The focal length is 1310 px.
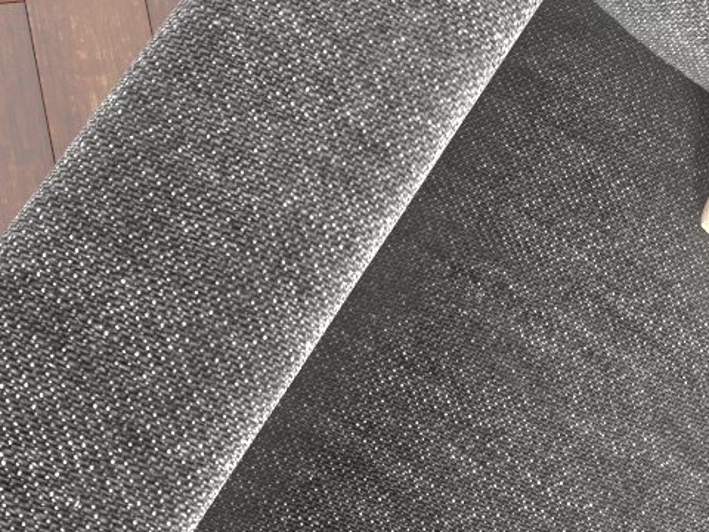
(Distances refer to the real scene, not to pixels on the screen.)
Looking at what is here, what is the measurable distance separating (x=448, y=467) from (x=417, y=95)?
371mm

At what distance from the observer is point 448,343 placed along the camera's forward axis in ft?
3.74

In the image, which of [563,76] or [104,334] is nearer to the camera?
[104,334]

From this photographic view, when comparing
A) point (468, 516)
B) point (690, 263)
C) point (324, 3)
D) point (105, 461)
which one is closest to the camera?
point (105, 461)

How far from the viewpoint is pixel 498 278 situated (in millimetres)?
1165

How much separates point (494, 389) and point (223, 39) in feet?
1.43

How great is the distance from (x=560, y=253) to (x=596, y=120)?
0.14 metres

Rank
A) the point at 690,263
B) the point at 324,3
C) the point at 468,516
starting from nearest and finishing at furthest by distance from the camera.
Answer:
the point at 324,3
the point at 468,516
the point at 690,263

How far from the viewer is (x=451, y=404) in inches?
44.4

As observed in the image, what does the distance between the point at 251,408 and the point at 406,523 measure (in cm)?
32

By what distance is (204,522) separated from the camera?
3.53ft

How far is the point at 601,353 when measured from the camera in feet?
3.84

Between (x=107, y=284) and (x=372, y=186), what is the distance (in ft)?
0.61

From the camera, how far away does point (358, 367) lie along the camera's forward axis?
3.69 ft

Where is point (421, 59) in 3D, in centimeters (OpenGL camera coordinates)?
(4, 14, -88)

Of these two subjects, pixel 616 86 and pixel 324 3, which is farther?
pixel 616 86

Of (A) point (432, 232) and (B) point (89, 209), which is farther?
(A) point (432, 232)

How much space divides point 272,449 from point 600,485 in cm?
29

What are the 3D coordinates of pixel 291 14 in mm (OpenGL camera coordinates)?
(-41, 163, -862)

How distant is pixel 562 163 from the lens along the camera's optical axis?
1208 millimetres

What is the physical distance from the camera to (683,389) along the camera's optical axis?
1186 mm

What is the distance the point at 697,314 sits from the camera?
1205 mm

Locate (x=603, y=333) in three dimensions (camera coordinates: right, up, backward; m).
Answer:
(0.22, -0.06, -1.17)
